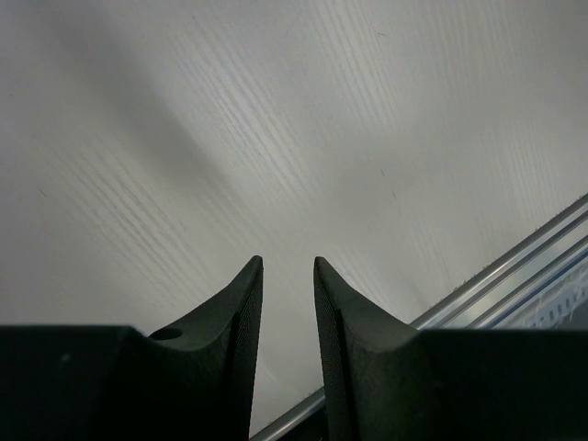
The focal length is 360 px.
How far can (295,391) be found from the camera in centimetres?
29.6

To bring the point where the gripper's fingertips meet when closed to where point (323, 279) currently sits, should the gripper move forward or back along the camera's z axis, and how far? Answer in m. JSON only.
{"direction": "back", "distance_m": 0.031}

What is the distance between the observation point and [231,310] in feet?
0.30

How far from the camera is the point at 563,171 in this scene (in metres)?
0.30

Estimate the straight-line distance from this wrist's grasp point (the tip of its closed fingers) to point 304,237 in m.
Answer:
0.10

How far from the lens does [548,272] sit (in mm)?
350

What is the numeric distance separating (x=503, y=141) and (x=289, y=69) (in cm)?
17.7

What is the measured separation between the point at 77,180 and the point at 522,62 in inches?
11.51

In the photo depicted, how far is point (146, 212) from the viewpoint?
0.663 ft

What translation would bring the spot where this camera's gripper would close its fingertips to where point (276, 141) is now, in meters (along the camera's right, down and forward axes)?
(-0.008, -0.065, 0.062)

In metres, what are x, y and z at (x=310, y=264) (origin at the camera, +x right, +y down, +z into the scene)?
(0.011, 0.029, 0.252)

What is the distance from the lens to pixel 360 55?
209 mm

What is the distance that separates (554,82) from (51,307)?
1.214 feet

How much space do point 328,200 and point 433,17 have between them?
0.417 ft

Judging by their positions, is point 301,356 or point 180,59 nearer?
point 180,59

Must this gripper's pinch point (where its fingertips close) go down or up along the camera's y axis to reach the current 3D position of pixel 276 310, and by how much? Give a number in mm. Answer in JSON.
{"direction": "down", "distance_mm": 44}

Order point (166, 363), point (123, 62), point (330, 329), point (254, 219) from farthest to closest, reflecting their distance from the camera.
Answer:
point (254, 219)
point (123, 62)
point (330, 329)
point (166, 363)

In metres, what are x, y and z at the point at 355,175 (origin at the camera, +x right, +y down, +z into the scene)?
(0.040, -0.031, 0.238)

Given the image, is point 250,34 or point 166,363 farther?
point 250,34

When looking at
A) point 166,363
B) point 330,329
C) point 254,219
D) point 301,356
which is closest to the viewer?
point 166,363

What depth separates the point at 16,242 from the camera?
18.5 cm

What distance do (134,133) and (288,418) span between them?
25.4 centimetres

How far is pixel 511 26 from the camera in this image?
0.771ft

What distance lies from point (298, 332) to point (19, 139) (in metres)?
0.21

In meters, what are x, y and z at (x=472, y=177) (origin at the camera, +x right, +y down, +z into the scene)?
(0.135, -0.034, 0.273)

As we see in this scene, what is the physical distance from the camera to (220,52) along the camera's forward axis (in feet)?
0.60

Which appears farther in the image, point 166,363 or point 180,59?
point 180,59
